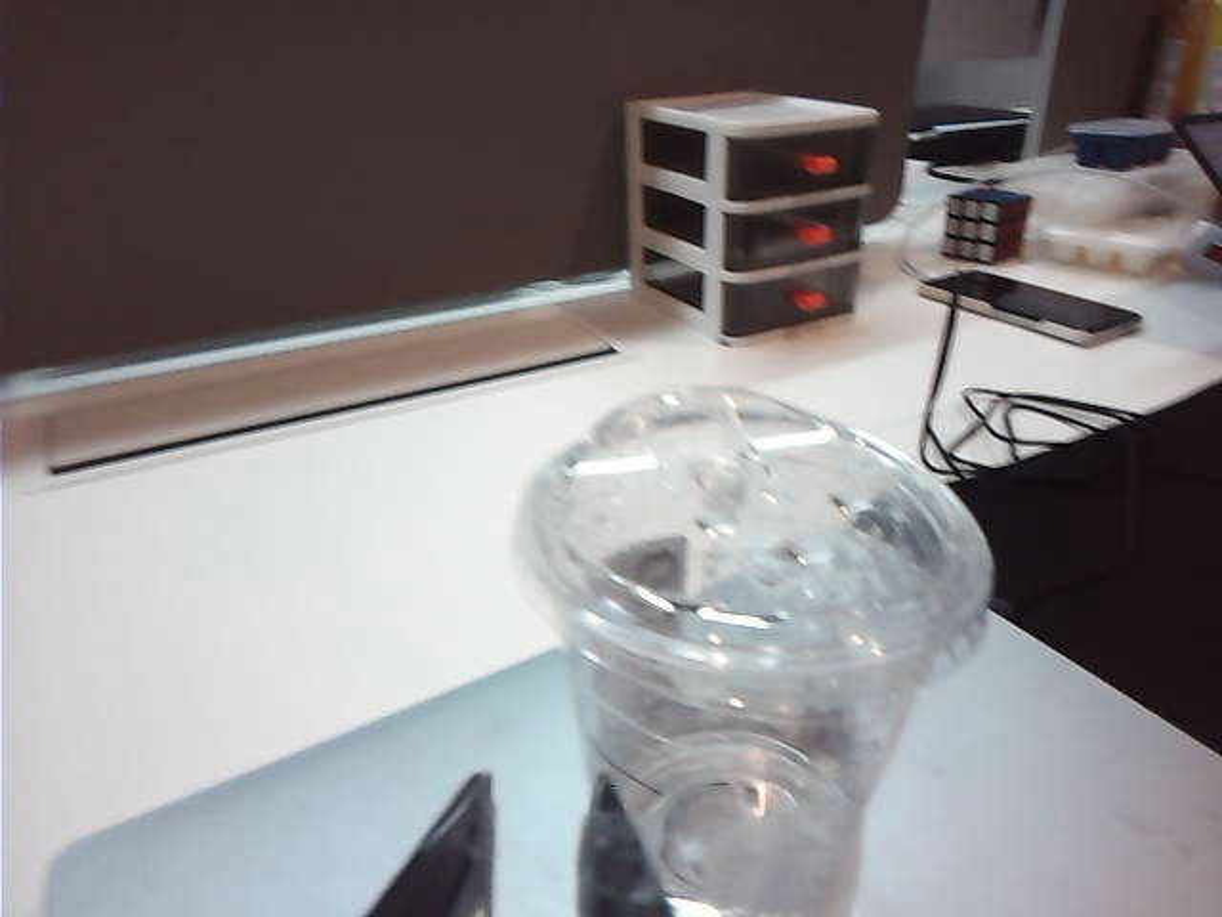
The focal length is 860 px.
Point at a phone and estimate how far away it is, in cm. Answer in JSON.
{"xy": [1075, 319], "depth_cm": 66.6}
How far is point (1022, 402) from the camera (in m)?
0.559
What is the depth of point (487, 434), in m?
0.531
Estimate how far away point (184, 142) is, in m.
0.564
